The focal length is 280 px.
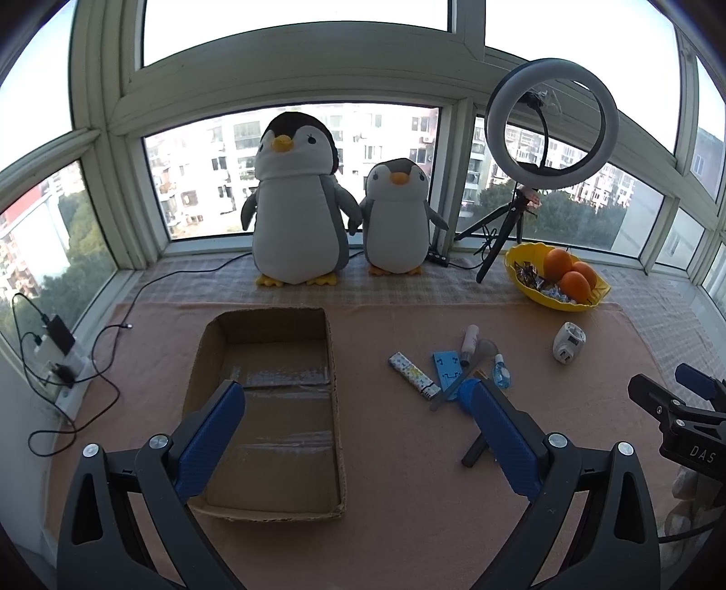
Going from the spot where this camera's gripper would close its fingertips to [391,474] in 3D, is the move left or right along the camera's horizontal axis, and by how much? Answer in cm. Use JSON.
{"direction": "right", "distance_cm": 3.7}

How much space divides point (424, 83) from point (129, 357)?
681 mm

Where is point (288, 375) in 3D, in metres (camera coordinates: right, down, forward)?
(-0.093, 0.097, 0.359)

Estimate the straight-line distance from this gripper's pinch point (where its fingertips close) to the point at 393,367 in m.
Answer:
0.26

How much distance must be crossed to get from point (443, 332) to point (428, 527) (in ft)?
0.95

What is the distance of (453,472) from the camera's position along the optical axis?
0.27m

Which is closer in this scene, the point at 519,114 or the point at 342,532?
the point at 342,532

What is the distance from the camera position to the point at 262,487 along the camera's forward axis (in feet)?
0.81

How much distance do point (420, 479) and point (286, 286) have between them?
38.9 centimetres

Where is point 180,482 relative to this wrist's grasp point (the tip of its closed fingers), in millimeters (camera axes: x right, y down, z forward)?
(-50, 16, -76)

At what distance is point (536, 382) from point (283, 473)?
372 millimetres

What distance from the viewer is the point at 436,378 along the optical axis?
0.37 m

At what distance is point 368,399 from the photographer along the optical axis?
34.3cm

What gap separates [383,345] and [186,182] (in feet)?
1.79

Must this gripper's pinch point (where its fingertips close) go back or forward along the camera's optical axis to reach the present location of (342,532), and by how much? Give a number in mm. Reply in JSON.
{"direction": "forward", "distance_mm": 88}

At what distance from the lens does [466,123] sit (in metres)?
0.40

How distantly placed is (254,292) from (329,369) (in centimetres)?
23.3

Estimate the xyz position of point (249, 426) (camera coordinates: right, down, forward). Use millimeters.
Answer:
(-133, 152, 301)

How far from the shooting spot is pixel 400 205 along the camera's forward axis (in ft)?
1.47

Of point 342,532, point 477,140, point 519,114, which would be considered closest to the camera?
point 342,532

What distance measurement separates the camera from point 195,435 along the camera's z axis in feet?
0.23

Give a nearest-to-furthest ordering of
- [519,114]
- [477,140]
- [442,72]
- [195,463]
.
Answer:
[195,463]
[442,72]
[519,114]
[477,140]

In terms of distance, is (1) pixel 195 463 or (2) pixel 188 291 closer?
(1) pixel 195 463

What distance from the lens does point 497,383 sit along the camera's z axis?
343mm

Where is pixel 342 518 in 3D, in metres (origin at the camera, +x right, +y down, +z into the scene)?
(-0.016, 0.227, 0.230)

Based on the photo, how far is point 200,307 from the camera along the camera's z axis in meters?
0.46
